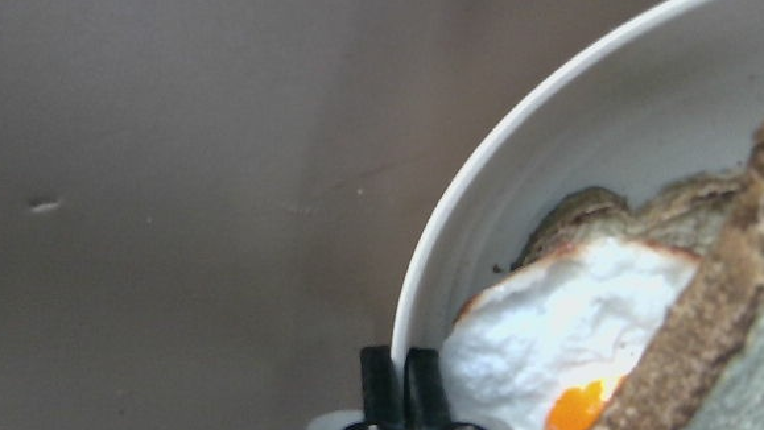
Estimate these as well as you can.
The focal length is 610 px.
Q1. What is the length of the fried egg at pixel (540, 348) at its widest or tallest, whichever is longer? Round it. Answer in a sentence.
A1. A ruler laid along the fried egg at pixel (540, 348) would read about 5 centimeters.

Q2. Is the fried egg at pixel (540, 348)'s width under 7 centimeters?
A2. Yes.

